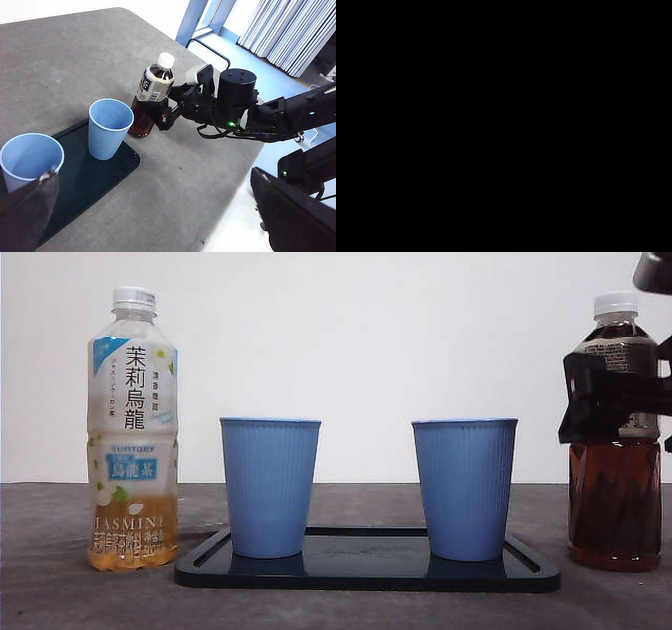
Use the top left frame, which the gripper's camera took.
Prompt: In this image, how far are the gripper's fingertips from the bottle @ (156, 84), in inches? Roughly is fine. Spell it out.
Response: Sixteen inches.

